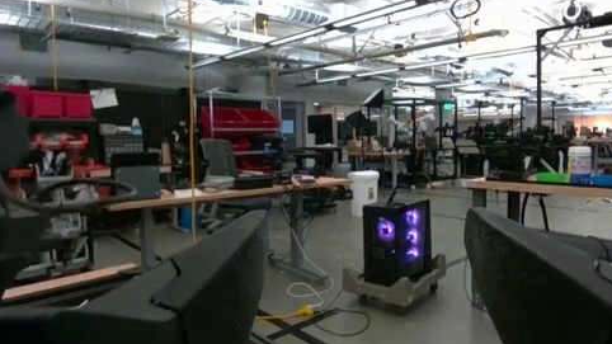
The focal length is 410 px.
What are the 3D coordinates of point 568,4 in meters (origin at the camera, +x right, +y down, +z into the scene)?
(2.594, -1.657, 3.840)

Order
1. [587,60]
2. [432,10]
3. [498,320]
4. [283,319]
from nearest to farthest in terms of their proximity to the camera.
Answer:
[498,320], [283,319], [587,60], [432,10]

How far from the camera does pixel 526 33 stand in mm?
4434

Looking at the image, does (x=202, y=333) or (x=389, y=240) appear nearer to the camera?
(x=202, y=333)

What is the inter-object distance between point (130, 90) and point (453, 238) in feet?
11.744

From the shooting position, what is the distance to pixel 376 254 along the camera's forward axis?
2453mm

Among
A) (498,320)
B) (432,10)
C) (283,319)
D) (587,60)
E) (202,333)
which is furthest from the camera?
(432,10)

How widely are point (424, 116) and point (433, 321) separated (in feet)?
9.738

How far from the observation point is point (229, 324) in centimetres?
7.9

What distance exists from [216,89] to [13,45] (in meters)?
2.023

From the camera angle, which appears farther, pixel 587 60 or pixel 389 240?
pixel 587 60

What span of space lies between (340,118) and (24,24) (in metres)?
3.315

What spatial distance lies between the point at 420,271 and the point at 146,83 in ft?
12.064

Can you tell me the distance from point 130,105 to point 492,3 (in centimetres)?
388.7

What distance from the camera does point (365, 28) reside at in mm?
4707

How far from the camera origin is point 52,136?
181.5cm

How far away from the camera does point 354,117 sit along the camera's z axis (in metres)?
4.629

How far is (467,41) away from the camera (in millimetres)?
4481

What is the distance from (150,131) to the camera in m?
4.421

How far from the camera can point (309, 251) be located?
3.341m

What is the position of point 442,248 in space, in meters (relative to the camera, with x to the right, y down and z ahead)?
(1.083, 0.602, 3.229)

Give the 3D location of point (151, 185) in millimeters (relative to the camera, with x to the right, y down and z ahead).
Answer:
(-767, 68, 2084)
